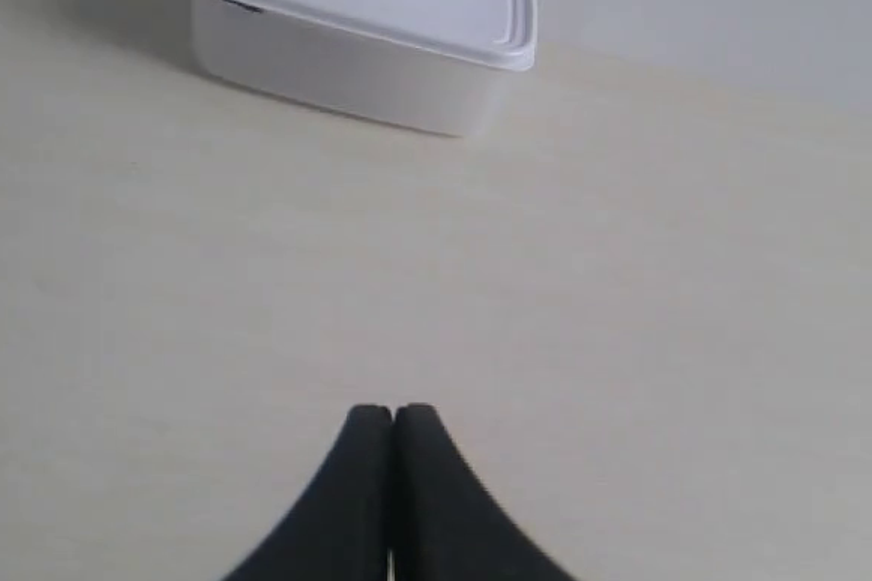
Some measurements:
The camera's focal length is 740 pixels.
Operator: Alignment to the white container at 399,23, two components please: lateral and vertical. Answer in inches. Leave out the unit. Positive means right and down.
Robot: 0.4, -2.0
Operator: How far forward is the white container at 399,23, measured from the fingertips along where the gripper points? Answer in inches. Leave out the unit.
Robot: 11.8
